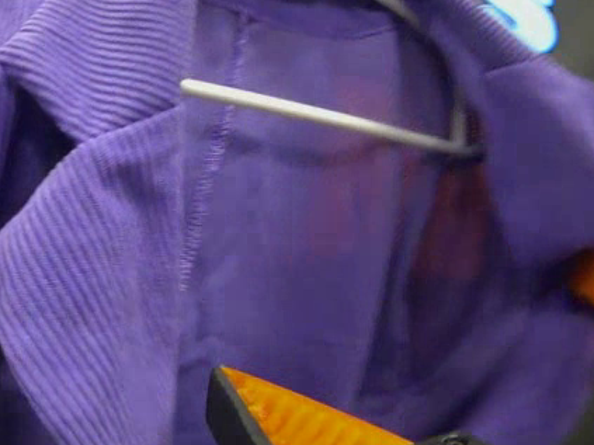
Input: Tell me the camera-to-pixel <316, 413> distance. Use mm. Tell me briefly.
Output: Close to 132 millimeters.
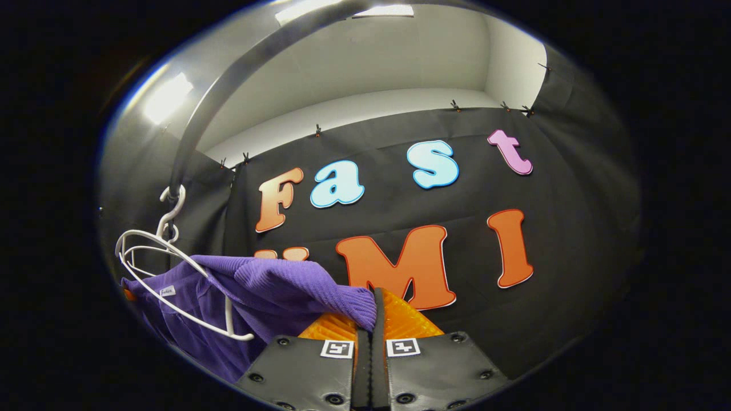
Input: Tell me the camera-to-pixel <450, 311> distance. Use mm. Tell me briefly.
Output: Close to 510 millimeters.
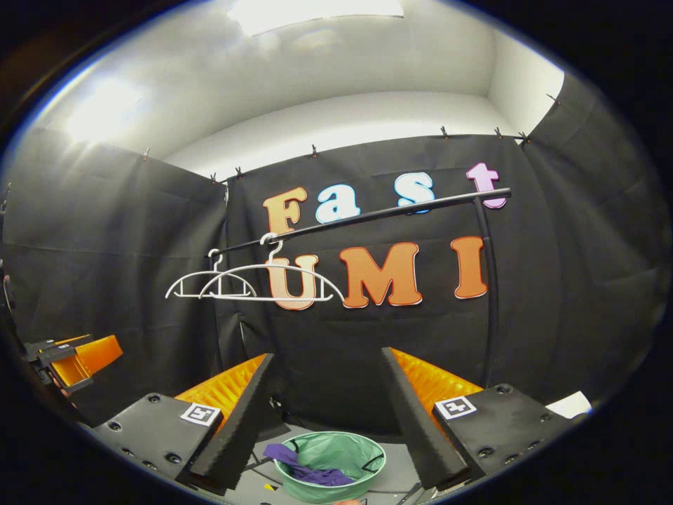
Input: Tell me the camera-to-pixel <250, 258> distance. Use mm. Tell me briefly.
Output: Close to 1475 millimeters.
